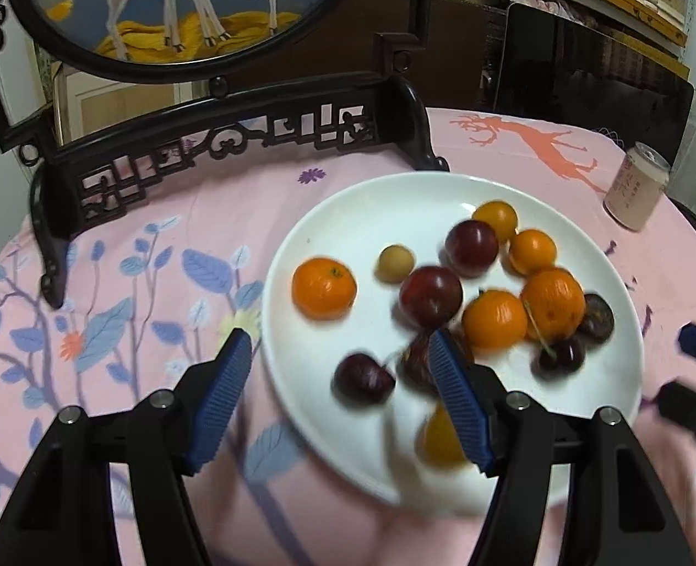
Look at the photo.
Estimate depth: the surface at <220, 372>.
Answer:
93 mm
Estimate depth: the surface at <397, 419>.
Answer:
170 mm
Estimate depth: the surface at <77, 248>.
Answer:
240 mm
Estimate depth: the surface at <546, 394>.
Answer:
178 mm
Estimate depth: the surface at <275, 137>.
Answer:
287 mm
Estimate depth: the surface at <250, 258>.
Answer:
242 mm
